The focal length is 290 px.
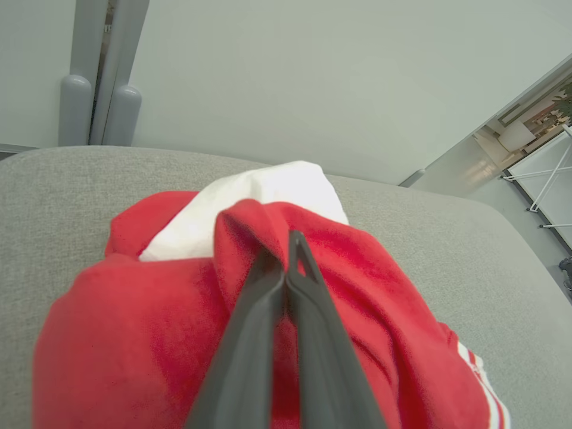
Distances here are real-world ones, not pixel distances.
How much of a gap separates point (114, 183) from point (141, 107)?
33.0 centimetres

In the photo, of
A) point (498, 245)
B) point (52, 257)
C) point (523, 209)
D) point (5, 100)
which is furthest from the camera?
point (523, 209)

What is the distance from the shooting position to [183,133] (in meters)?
0.576

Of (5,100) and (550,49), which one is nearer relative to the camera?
(5,100)

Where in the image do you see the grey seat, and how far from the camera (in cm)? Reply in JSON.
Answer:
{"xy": [0, 215], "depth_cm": 18.8}

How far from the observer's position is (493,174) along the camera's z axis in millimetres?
3334

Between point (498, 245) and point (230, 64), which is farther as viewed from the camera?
point (498, 245)

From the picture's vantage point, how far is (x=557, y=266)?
8.351ft

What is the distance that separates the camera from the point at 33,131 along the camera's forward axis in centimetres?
45.3

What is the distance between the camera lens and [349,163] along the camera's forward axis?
882 millimetres

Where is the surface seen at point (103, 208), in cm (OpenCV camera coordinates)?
(-13.5, -0.4, 21.0)

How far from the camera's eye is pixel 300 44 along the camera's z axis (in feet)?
1.638

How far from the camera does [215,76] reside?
495mm

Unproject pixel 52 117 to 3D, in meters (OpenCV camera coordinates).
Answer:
(-0.378, -0.157, 0.448)

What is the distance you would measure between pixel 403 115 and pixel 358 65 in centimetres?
25.4

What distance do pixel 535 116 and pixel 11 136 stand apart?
5.344 meters

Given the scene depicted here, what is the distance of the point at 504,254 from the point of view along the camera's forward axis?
2.080 ft

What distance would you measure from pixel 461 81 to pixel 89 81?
0.808 metres
